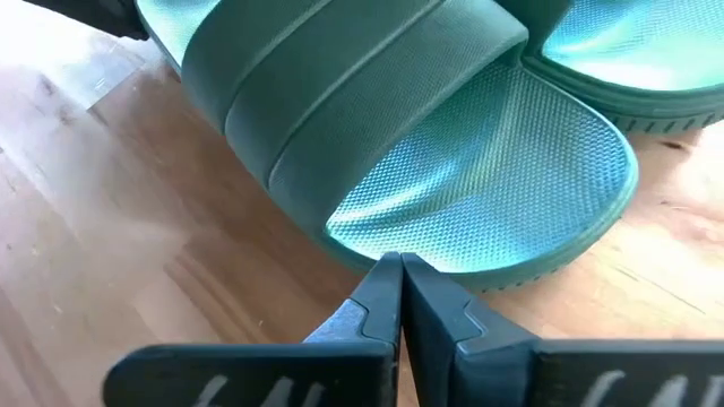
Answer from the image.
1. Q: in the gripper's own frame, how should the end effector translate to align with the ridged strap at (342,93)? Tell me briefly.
1.8 cm to the left and 4.8 cm up.
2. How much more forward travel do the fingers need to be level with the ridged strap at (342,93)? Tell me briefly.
Close to 1.5 cm.
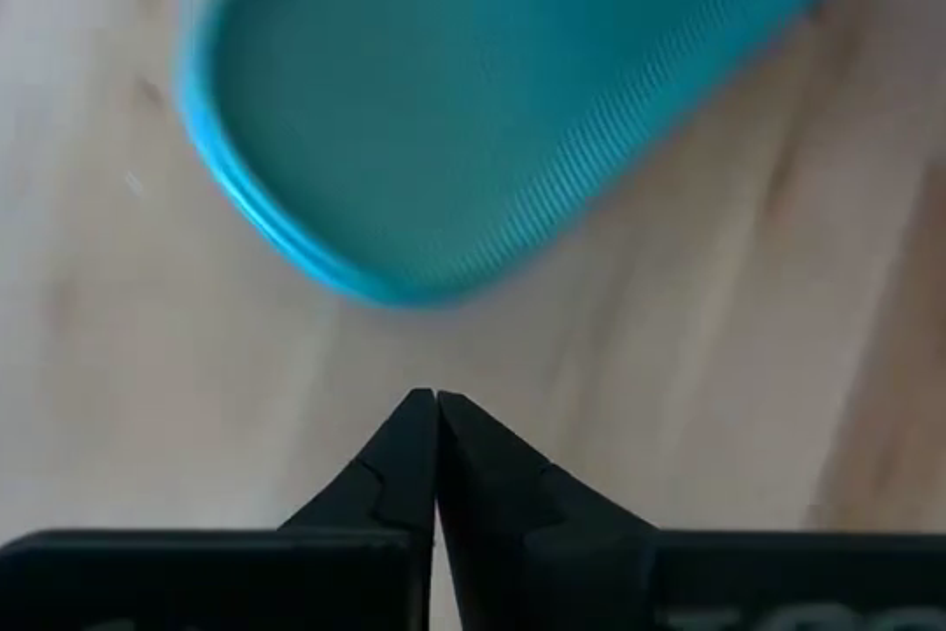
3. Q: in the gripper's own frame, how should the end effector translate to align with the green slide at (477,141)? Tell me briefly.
0.8 cm to the right and 5.0 cm up.
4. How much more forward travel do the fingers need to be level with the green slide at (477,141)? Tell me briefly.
Close to 3.4 cm.
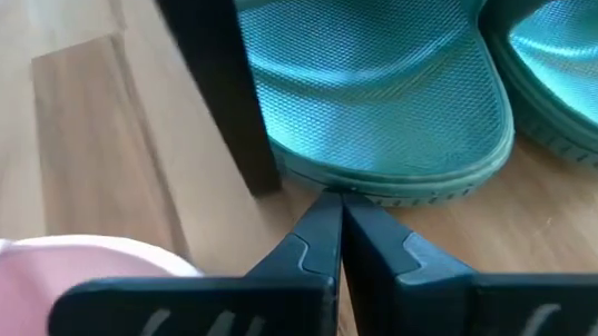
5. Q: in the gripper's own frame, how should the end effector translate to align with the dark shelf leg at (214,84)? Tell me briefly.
2.8 cm to the left and 4.2 cm up.
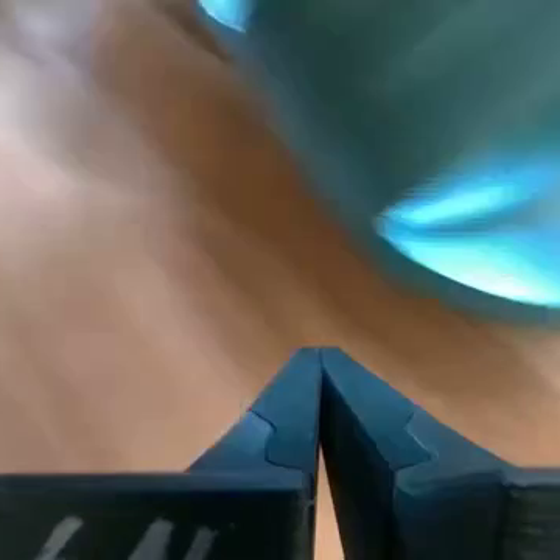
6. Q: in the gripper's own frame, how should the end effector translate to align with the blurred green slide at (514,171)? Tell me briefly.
6.2 cm to the right and 3.3 cm up.
